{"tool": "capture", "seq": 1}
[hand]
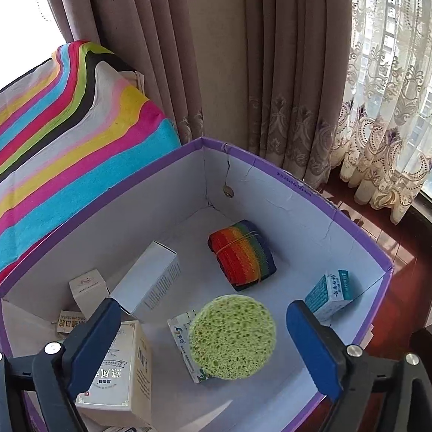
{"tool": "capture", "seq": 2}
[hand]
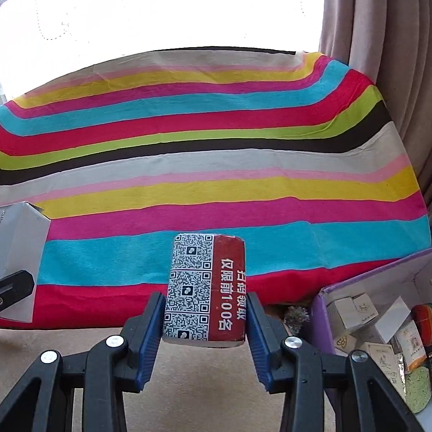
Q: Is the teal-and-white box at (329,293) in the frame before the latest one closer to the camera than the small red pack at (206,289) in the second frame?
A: No.
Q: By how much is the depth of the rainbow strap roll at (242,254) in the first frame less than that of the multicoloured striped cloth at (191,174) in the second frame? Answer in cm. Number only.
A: 6.3
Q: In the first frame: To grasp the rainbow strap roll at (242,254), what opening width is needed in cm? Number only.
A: 6.3
